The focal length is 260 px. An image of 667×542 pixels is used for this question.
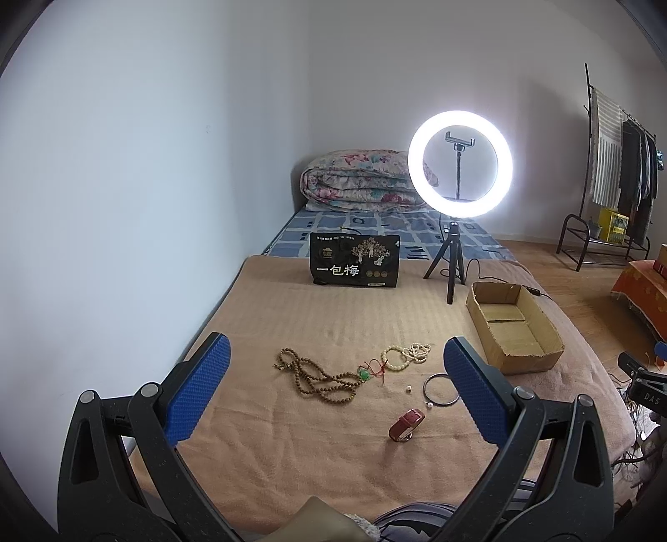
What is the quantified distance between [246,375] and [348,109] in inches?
66.25

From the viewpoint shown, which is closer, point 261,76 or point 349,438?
point 349,438

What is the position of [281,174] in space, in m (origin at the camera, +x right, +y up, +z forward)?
(-0.247, 0.408, 1.123)

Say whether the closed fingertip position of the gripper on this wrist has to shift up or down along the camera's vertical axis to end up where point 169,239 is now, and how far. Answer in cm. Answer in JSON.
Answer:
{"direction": "up", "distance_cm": 8.2}

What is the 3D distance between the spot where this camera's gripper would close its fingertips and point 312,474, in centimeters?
29.1

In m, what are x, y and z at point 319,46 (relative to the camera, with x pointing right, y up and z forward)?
(-0.102, 1.512, 1.311)

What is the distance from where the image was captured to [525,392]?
2.37 inches

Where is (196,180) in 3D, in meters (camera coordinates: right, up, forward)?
(-0.316, 0.188, 0.504)

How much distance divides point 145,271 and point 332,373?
386 millimetres

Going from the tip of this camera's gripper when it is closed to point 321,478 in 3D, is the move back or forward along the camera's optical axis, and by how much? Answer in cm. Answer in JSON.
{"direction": "forward", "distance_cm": 12.8}

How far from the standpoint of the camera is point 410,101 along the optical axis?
4.781 ft

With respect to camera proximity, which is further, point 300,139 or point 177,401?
point 300,139

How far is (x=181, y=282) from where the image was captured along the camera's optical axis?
18.77 inches

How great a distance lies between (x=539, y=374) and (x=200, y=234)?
0.810 metres

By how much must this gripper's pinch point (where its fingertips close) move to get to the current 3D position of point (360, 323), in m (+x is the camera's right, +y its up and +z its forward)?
(0.059, -0.099, 0.428)

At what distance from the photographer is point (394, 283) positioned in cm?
67.8

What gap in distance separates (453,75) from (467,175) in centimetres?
78.2

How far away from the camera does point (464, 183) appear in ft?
5.615

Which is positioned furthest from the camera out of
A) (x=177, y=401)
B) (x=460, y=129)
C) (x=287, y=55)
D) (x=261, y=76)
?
(x=287, y=55)

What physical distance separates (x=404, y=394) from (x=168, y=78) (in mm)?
739

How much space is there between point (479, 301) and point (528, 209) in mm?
1781

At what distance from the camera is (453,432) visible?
30.4 centimetres

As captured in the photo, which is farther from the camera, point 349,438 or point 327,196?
point 327,196

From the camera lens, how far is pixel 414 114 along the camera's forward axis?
1499 mm

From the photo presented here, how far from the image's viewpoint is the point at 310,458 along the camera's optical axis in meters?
0.287

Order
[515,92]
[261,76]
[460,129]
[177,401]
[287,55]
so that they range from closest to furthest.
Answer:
[177,401], [460,129], [261,76], [287,55], [515,92]

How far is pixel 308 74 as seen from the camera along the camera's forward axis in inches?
55.82
